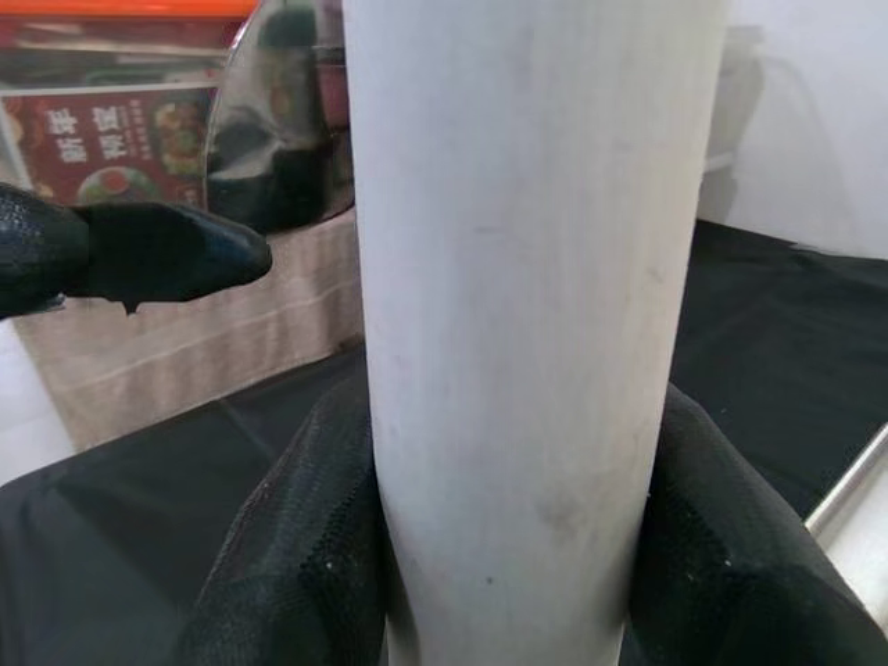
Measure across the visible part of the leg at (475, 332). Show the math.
Real span ~ 3.3 cm
Edge pixels: (365, 332), (676, 332)
Span in the image = 676 - 365 = 311 px
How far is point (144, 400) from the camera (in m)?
0.697
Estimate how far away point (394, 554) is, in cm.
6.6
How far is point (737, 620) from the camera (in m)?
0.056
